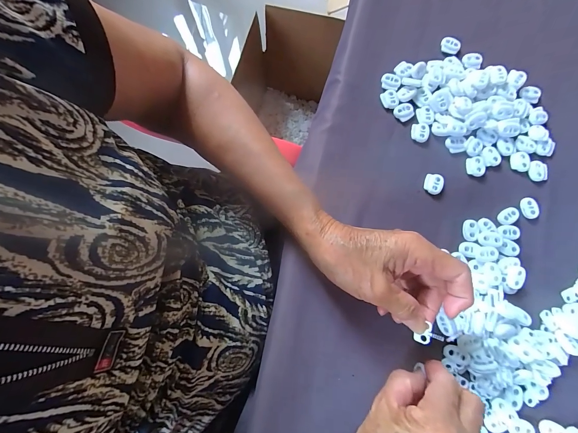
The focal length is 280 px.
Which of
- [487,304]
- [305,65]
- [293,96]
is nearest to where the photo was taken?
[487,304]

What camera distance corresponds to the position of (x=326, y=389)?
0.855 ft

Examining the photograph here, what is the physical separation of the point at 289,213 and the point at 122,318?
142 millimetres

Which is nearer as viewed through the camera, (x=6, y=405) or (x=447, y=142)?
(x=6, y=405)

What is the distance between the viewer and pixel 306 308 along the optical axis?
27.8cm

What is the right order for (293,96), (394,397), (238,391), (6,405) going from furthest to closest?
1. (293,96)
2. (238,391)
3. (394,397)
4. (6,405)

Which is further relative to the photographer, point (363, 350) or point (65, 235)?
point (363, 350)

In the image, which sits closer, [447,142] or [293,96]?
[447,142]

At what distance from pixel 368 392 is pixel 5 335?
26.6 centimetres

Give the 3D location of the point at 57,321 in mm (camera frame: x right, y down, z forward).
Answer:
(-124, 56, 149)

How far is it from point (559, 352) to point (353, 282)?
22.0cm

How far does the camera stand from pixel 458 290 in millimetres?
216

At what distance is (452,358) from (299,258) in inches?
6.75

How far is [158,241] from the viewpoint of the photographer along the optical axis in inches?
7.93

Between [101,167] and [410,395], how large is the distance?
0.284 m

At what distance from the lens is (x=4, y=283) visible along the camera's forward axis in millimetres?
128

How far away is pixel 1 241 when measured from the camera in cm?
12.8

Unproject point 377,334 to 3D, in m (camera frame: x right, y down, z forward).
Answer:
(0.085, 0.114, 0.268)

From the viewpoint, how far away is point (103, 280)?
0.537 feet

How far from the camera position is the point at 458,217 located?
292 millimetres

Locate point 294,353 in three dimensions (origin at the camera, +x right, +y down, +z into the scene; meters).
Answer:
(0.006, 0.134, 0.273)

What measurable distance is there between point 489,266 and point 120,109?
37.0 centimetres

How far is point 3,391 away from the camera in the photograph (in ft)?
0.436
